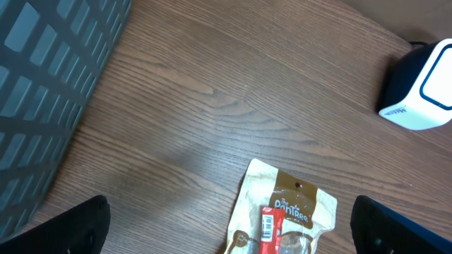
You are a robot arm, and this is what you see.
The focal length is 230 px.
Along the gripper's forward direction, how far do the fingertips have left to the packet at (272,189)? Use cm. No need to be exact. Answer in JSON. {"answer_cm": 18}
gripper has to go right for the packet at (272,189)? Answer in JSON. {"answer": true}
